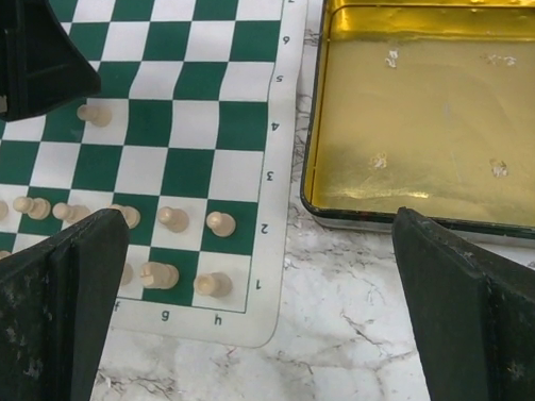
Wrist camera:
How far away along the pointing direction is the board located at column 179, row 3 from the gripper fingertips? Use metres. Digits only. 0.266
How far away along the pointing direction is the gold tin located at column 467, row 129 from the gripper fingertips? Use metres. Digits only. 0.133
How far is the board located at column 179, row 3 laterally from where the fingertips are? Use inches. 2.9 to the left
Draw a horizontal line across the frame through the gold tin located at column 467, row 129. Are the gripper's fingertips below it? yes
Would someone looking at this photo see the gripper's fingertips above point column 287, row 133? no
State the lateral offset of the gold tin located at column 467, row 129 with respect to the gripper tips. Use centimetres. 13.5 to the right
